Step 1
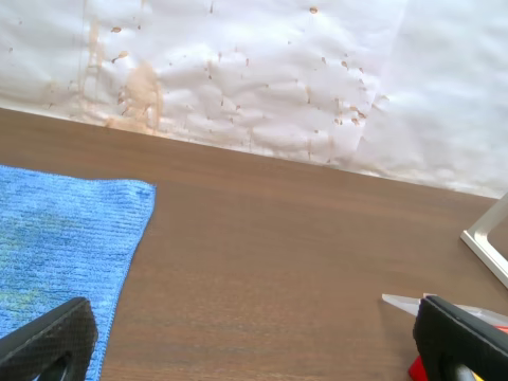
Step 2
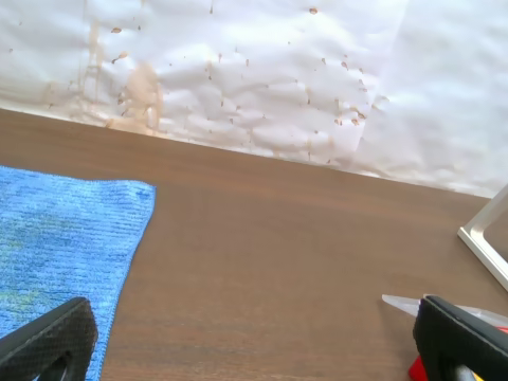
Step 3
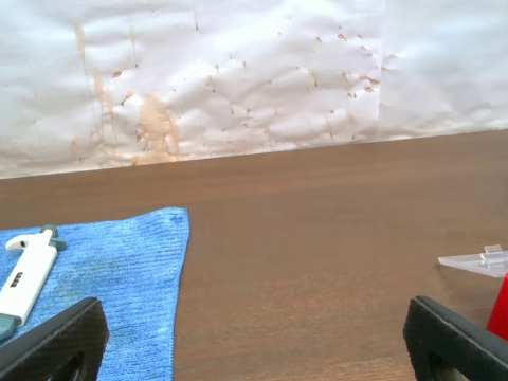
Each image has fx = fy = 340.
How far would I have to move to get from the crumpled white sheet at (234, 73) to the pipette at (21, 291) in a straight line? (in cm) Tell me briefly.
That's roughly 41.7 cm.
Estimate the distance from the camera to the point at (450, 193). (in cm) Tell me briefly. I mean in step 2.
It's about 66.9 cm away.
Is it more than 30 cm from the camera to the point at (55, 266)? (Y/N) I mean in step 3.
Y
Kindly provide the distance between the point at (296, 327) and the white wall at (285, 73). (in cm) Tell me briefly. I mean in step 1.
About 40.4 cm apart.
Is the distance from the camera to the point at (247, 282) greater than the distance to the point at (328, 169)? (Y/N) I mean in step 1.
N
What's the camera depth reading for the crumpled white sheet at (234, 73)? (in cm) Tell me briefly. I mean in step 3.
It's 55.7 cm away.
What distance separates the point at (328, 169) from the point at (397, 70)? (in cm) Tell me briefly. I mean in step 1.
Estimated: 20.1 cm.
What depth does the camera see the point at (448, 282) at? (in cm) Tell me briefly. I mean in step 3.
Depth: 32.4 cm.
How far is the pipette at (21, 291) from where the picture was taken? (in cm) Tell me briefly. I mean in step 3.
It's 32.1 cm away.
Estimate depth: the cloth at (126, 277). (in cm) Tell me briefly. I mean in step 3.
Depth: 35.5 cm.
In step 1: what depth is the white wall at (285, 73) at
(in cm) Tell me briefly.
About 56.3 cm from the camera.
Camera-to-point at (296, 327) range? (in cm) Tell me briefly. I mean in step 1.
Estimated at 31.0 cm.
